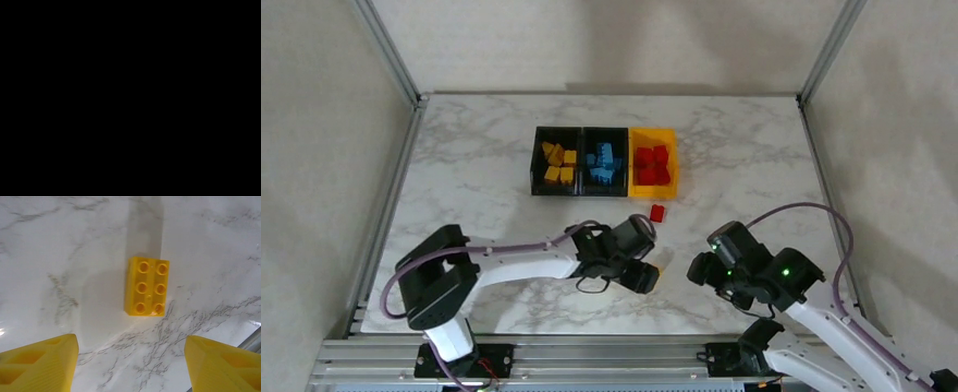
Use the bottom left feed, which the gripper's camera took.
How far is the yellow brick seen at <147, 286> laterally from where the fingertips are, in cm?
1.2 cm right
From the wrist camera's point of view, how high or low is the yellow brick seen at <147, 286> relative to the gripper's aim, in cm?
1.5 cm up
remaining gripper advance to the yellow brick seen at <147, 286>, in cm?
About 4.5 cm
